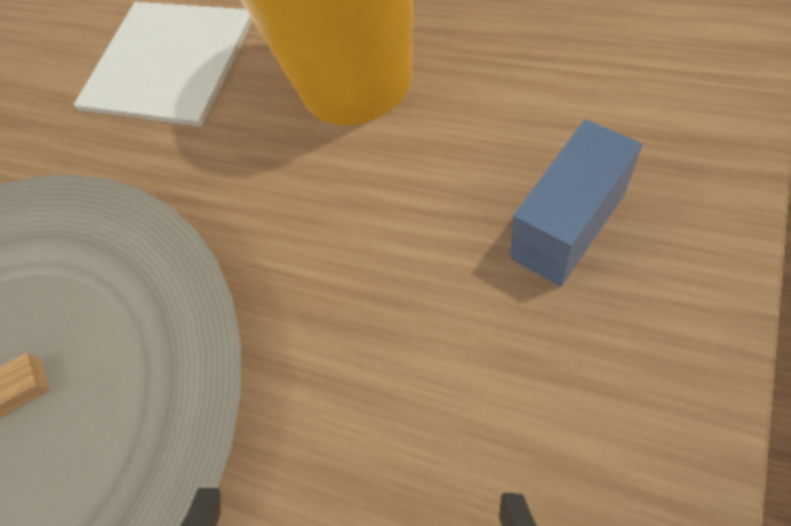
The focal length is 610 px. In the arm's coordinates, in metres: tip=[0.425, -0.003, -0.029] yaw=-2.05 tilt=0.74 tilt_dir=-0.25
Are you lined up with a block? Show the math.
Block: pixel (573, 200)
Where the gripper would land if lowered straight down: (394, 521)
Offset right in the picture ≈ 0.075 m
Offset up in the picture ≈ 0.111 m
Picture right, in the arm's axes = (cos(yaw), sin(yaw)) = (cos(-2.05), sin(-2.05)) = (-0.461, -0.887)
Picture up, in the arm's axes = (-sin(yaw), cos(yaw)) = (0.887, -0.461)
Move = offset right * picture right + offset up * picture up = 0.075 * (-0.461, -0.887) + 0.111 * (0.887, -0.461) = (0.064, -0.118) m
New position = tip + move = (0.425, -0.003) + (0.064, -0.118) = (0.489, -0.121) m
Length of the move = sqrt(0.064^2 + (-0.118)^2) = 0.134 m
Lined up (within 0.02 m)? 0.134 >= 0.02, so no
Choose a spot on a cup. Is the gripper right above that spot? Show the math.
Cup: pixel (332, 20)
Where the gripper would land if lowered straight down: (394, 521)
Offset right in the picture ≈ -0.012 m
Offset up in the picture ≈ 0.182 m
Picture right, in the arm's axes = (cos(yaw), sin(yaw)) = (cos(-2.05), sin(-2.05)) = (-0.461, -0.887)
Picture up, in the arm's axes = (-sin(yaw), cos(yaw)) = (0.887, -0.461)
Move = offset right * picture right + offset up * picture up = -0.012 * (-0.461, -0.887) + 0.182 * (0.887, -0.461) = (0.167, -0.073) m
New position = tip + move = (0.425, -0.003) + (0.167, -0.073) = (0.592, -0.076) m
Length of the move = sqrt(0.167^2 + (-0.073)^2) = 0.182 m
Lined up (within 0.02 m)? 0.182 >= 0.02, so no
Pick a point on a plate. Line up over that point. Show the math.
Plate: pixel (109, 375)
Where the gripper would land if lowered straight down: (394, 521)
Offset right in the picture ≈ -0.128 m
Offset up in the picture ≈ 0.061 m
Picture right, in the arm's axes = (cos(yaw), sin(yaw)) = (cos(-2.05), sin(-2.05)) = (-0.461, -0.887)
Picture up, in the arm's axes = (-sin(yaw), cos(yaw)) = (0.887, -0.461)
Move = offset right * picture right + offset up * picture up = -0.128 * (-0.461, -0.887) + 0.061 * (0.887, -0.461) = (0.113, 0.085) m
New position = tip + move = (0.425, -0.003) + (0.113, 0.085) = (0.538, 0.082) m
Length of the move = sqrt(0.113^2 + 0.085^2) = 0.141 m
Lined up before moving (within 0.02 m)? 0.141 >= 0.02, so no
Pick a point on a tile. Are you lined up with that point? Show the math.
Tile: pixel (165, 62)
Where the gripper would land if lowered straight down: (394, 521)
Offset right in the picture ≈ -0.132 m
Offset up in the picture ≈ 0.249 m
Picture right, in the arm's axes = (cos(yaw), sin(yaw)) = (cos(-2.05), sin(-2.05)) = (-0.461, -0.887)
Picture up, in the arm's axes = (-sin(yaw), cos(yaw)) = (0.887, -0.461)
Move = offset right * picture right + offset up * picture up = -0.132 * (-0.461, -0.887) + 0.249 * (0.887, -0.461) = (0.282, 0.002) m
New position = tip + move = (0.425, -0.003) + (0.282, 0.002) = (0.707, -0.001) m
Length of the move = sqrt(0.282^2 + 0.002^2) = 0.282 m
Lined up (within 0.02 m)? 0.282 >= 0.02, so no
